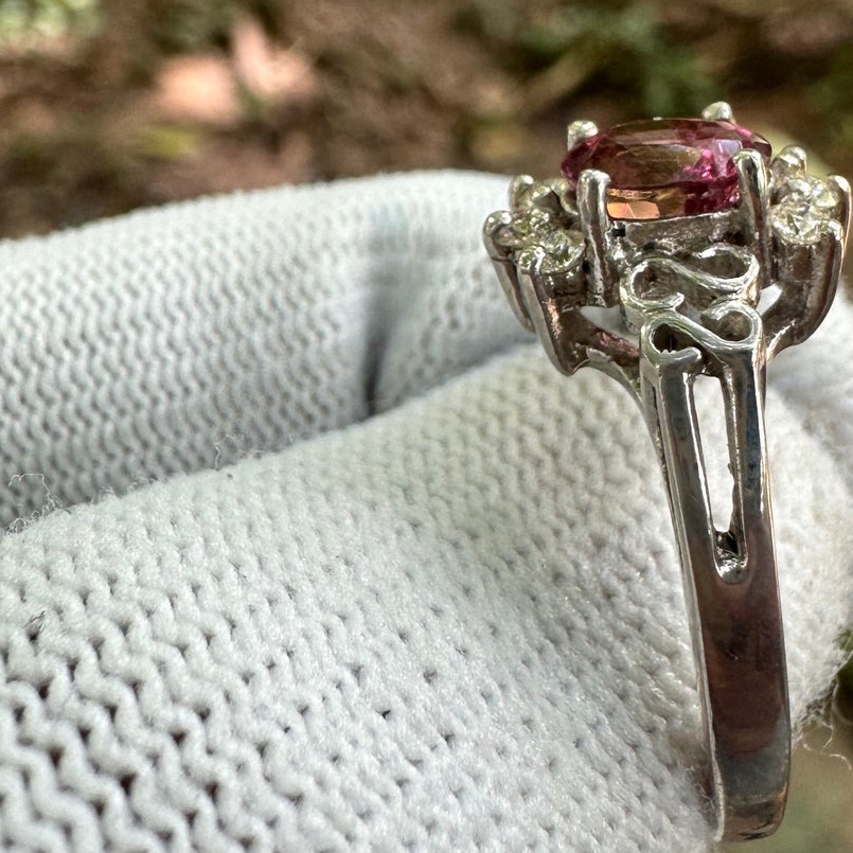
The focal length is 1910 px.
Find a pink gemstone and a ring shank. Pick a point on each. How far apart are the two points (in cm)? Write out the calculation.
Pink gemstone: at (665, 165), depth ≈ 6.7 cm
Ring shank: at (727, 573), depth ≈ 6.2 cm
Gap across the image ≈ 1.4 cm
Depth gap = 6.7 − 6.2 = 0.5 cm
Distance = √(gap across the image² + depth gap²) = √(1.4² + 0.5²) = 1.5 cm
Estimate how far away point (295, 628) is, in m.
0.06
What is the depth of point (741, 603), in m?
0.06
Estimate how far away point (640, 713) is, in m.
0.07
